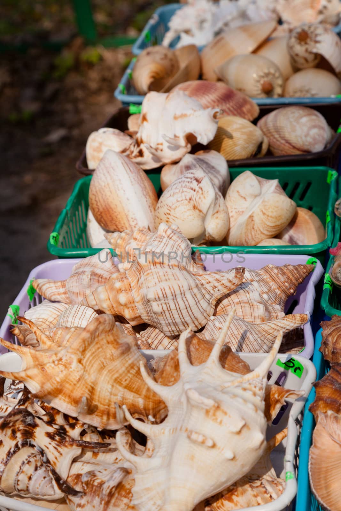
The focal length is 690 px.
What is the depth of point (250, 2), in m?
1.041
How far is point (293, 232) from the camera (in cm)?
71.7
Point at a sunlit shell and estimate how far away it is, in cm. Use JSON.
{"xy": [238, 139], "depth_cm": 77.5}
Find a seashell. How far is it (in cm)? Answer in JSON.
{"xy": [164, 287], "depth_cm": 56.8}
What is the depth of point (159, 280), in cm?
57.0
